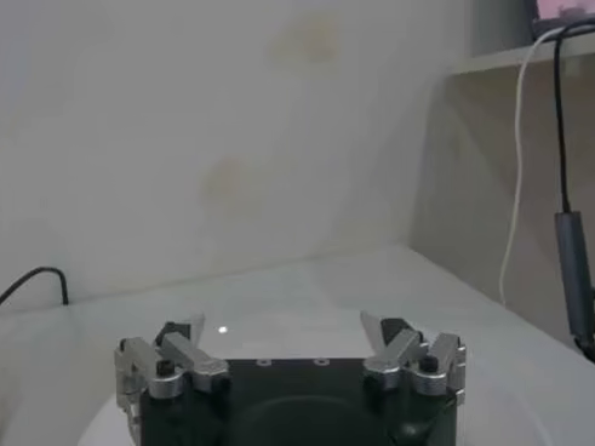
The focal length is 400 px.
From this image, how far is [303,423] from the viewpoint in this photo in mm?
127

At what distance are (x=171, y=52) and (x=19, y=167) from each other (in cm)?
24.7

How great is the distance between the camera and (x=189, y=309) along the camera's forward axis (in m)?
0.507

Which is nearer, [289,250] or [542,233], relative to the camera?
[289,250]

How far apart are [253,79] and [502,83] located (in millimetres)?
395

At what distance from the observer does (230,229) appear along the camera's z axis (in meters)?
0.589

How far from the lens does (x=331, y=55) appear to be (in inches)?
22.46

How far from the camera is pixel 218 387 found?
14.2 centimetres

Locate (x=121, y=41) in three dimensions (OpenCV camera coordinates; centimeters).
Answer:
(-22.2, -22.9, 48.9)

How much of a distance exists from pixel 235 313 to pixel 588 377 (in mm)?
350

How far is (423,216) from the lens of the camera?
675 mm

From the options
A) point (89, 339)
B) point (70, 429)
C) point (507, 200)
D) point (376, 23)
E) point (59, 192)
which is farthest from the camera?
point (507, 200)

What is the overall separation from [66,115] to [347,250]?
1.467 feet

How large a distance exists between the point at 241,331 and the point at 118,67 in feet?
1.199

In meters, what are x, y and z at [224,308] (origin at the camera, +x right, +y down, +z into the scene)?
(-0.094, 0.110, 0.504)

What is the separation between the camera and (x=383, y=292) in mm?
513

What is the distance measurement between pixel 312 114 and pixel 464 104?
25.0 centimetres

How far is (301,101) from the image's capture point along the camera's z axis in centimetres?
57.4

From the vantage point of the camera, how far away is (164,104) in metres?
0.521

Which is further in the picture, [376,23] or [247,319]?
[376,23]

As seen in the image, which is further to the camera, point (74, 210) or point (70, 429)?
point (74, 210)

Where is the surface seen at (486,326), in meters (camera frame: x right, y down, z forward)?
(0.194, 0.107, 0.425)

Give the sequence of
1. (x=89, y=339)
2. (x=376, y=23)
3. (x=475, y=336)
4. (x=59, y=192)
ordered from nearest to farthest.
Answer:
(x=475, y=336) < (x=89, y=339) < (x=59, y=192) < (x=376, y=23)
